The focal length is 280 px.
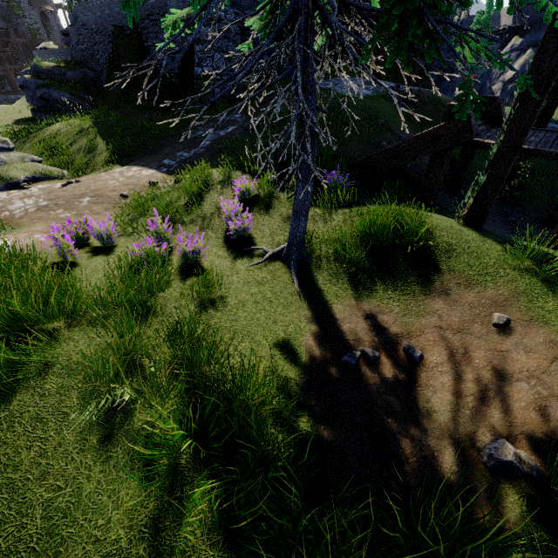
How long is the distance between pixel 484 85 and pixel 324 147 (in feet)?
162

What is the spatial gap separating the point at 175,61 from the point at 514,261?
4956 mm

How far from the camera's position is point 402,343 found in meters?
3.76

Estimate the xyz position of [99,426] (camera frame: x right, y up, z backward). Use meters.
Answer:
(-1.65, -1.36, -2.57)

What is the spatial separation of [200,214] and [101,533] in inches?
233

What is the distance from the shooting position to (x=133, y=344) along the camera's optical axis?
338 centimetres

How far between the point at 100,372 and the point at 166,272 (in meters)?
2.22

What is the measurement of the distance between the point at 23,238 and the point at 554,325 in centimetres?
970

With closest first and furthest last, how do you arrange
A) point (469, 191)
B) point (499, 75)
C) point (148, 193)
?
point (469, 191) → point (148, 193) → point (499, 75)

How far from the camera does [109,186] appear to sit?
9383mm

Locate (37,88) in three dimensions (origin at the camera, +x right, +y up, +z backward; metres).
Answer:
(-19.15, 15.08, -22.08)

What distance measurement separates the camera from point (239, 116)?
39.9ft

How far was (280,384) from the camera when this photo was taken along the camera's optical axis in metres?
3.18

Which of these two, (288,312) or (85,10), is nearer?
(288,312)

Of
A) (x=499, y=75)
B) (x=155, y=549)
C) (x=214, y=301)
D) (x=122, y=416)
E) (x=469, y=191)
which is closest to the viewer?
(x=155, y=549)

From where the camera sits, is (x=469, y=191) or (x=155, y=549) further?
(x=469, y=191)

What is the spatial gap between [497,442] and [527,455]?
0.73 ft

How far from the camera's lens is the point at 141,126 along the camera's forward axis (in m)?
13.9

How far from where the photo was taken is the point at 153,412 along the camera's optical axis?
2.68 meters

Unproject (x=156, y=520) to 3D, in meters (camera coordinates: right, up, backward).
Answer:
(-0.91, -1.80, -2.08)

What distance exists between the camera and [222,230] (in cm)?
629

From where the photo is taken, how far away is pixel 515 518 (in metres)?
2.12

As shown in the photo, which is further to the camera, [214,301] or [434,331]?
[214,301]
